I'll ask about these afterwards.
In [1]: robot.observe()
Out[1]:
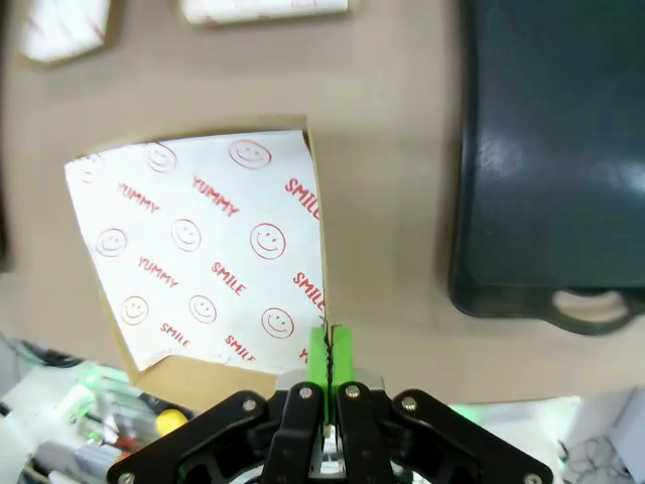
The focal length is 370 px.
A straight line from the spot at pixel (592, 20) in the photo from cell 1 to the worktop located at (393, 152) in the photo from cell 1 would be 0.210 m long.
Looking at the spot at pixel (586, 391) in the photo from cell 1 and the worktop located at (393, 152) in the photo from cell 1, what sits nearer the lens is the worktop located at (393, 152) in the photo from cell 1.
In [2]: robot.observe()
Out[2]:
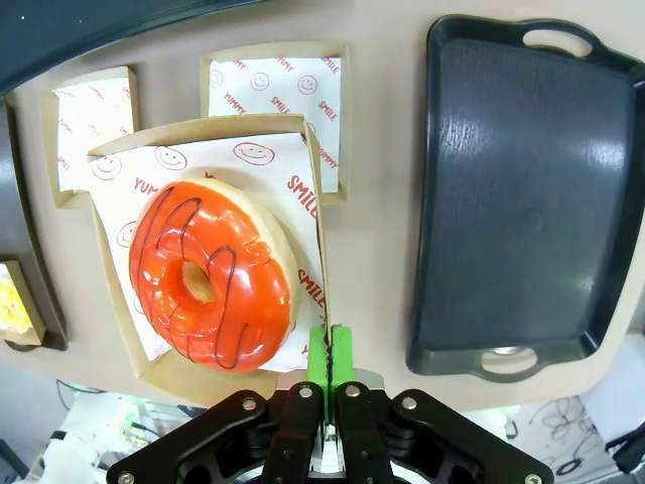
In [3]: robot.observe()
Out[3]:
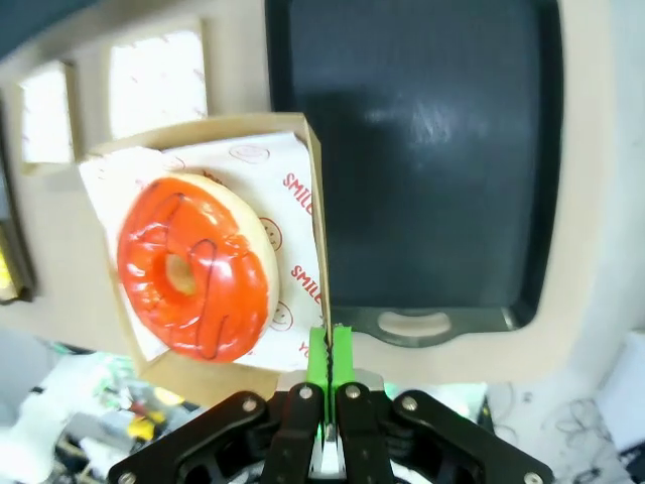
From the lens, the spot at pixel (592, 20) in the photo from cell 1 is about 0.195 m away.
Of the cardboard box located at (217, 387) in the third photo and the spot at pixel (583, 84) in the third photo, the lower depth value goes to the cardboard box located at (217, 387) in the third photo.
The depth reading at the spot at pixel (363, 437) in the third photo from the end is 0.080 m.
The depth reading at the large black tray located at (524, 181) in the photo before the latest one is 0.334 m.
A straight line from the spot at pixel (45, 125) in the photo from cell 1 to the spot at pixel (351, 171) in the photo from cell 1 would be 0.311 m long.
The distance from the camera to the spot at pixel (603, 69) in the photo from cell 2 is 0.275 m.
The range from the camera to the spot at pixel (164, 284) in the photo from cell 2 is 0.146 m.
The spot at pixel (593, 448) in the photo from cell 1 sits 1.319 m from the camera.
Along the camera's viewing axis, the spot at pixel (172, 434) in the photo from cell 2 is 0.081 m out.
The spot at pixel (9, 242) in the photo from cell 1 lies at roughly 0.326 m from the camera.
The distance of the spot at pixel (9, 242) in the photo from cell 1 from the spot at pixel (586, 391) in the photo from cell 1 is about 0.684 m.
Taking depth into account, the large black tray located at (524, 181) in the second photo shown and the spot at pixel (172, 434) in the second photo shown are 0.369 m apart.
